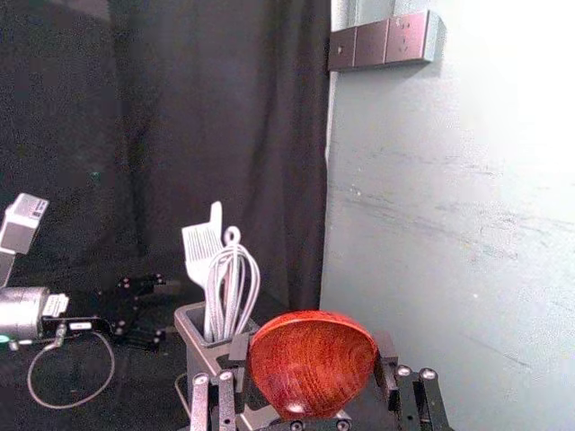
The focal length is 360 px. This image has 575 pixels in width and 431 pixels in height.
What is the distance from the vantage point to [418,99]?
0.73 m

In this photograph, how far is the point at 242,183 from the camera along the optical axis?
927mm

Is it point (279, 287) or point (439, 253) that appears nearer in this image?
point (439, 253)

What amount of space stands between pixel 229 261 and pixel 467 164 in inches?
22.15

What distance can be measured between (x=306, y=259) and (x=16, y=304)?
718mm

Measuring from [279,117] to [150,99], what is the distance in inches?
12.24

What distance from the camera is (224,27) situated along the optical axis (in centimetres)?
79.6

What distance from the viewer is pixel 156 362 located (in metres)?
0.50

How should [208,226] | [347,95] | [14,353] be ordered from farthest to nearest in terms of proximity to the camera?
[347,95] → [14,353] → [208,226]

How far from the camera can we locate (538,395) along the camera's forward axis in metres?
0.62

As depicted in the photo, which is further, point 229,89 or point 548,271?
point 229,89

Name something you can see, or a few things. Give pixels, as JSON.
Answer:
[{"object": "bowl", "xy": [313, 364]}]

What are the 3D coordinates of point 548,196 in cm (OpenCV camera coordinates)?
(42.6, -3.3, 57.1)

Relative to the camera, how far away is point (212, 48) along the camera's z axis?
2.616 ft

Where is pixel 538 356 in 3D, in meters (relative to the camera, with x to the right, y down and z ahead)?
(0.439, 0.246, 0.611)

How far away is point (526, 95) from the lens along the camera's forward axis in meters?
0.58

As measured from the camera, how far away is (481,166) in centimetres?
65.0

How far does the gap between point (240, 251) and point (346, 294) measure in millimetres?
743
